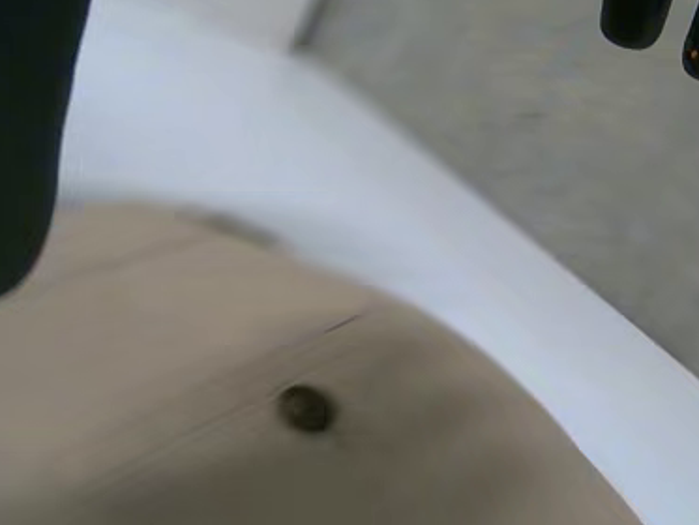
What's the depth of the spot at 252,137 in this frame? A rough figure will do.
668 mm.
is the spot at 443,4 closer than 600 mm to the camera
Nope.
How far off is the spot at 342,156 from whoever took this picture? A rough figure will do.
715 mm.
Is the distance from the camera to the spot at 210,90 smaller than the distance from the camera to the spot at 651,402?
Nope.
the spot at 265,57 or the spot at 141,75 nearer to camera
The spot at 141,75.
